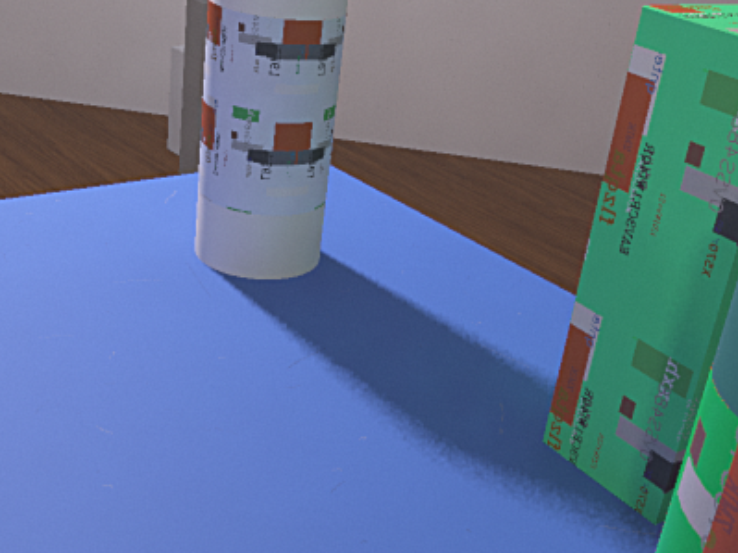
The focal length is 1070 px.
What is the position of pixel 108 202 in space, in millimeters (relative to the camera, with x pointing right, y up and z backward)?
(-170, 48, -703)

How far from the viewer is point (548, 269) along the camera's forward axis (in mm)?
2851

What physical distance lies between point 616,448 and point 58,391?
252mm

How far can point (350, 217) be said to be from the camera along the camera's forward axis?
0.732m

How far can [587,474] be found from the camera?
0.479 metres

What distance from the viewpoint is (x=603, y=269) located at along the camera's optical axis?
17.85 inches

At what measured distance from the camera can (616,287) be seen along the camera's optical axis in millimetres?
449

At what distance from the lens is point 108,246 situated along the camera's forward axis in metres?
0.640

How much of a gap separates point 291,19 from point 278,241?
4.96 inches

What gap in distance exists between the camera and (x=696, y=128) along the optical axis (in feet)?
1.329

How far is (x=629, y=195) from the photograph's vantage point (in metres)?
0.436

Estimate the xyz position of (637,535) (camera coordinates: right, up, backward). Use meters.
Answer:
(0.112, -0.108, -0.444)

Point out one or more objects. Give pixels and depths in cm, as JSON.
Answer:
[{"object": "box", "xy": [690, 221], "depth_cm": 41.3}]
